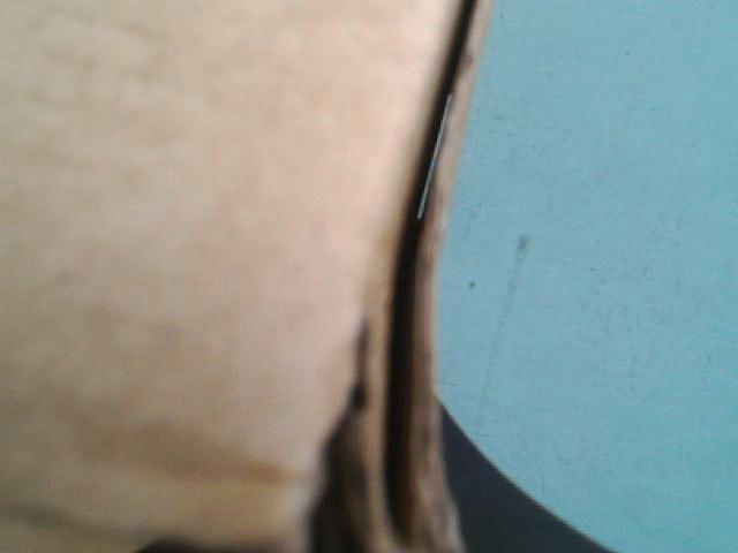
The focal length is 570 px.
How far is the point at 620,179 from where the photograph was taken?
0.325 meters

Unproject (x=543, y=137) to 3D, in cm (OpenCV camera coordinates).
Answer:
(10.1, -6.5, 32.9)

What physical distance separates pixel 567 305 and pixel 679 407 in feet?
0.243

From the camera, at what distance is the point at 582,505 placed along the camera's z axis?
0.278 meters

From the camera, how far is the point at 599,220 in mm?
318

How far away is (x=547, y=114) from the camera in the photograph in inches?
13.11

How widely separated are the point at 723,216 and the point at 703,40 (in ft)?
0.376

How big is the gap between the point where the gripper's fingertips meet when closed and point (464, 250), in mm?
194

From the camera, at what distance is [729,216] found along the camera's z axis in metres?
0.324

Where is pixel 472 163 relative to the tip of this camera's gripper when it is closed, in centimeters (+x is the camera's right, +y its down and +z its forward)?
(5.8, -8.1, 19.9)

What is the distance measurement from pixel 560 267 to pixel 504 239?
34mm

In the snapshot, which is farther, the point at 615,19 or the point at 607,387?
the point at 615,19

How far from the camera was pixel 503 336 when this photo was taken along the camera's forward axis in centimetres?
29.6

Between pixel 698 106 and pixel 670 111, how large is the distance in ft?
0.059

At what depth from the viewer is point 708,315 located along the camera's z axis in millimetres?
307

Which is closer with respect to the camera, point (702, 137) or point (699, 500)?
point (699, 500)

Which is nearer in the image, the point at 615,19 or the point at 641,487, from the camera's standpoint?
the point at 641,487

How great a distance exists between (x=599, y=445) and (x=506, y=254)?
0.346 feet

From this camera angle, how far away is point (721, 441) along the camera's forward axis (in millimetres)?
290

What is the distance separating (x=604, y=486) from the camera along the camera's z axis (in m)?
0.281

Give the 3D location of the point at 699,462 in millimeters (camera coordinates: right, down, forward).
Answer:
(166, 106, 287)

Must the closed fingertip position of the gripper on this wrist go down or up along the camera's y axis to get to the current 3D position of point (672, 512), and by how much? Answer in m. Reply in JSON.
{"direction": "down", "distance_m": 0.096}

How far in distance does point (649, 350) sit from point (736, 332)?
50mm

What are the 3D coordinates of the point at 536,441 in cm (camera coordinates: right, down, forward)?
(8.4, 9.5, 28.4)
